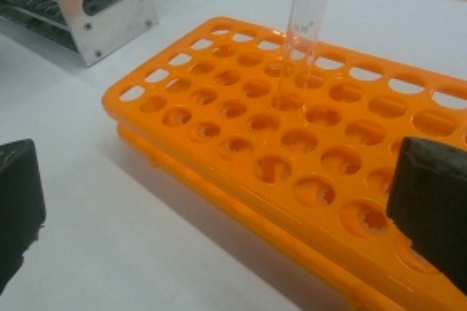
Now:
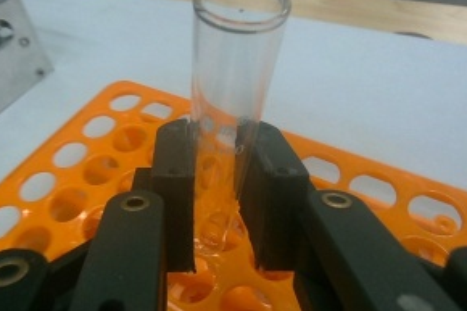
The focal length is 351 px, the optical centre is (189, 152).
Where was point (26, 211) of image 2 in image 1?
[149, 88]
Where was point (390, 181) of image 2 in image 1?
[422, 79]
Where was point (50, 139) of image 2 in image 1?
[165, 50]
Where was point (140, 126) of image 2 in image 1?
[231, 44]
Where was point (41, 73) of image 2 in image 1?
[149, 24]
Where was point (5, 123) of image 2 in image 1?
[120, 57]
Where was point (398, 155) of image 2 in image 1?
hidden
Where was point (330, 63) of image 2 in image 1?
[396, 23]
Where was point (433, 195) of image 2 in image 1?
[455, 88]
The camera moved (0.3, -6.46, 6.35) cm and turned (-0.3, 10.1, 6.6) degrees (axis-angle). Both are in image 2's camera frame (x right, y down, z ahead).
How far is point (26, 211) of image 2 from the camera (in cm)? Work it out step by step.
Same point in image 1: (149, 88)
Lens distortion: small
Corrected for the turn = (149, 88) rotated by (0.3, -10.1, -6.6) degrees = (77, 92)
Disparity in y = 92 - 211 = -119 px
Pixels from centre = 92 - 152 = -60 px
Depth = (focal length * move down - pixels from centre * move ahead) / disparity = (351 * (-6.46) - (-60) * 6.35) / (-119) = (-2267.46 - (-381)) / (-119) = -1886.46 / (-119) = 15.9 cm
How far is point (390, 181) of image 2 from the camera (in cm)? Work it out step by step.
Same point in image 1: (422, 79)
Lens distortion: small
Corrected for the turn = (422, 79) rotated by (0.3, -10.1, -6.6) degrees = (333, 63)
Disparity in y = 63 - 181 = -118 px
Pixels from centre = 63 - 152 = -89 px
Depth = (focal length * move down - pixels from centre * move ahead) / disparity = (351 * (-6.46) - (-89) * 6.35) / (-118) = (-2267.46 - (-565.15)) / (-118) = -1702.31 / (-118) = 14.4 cm
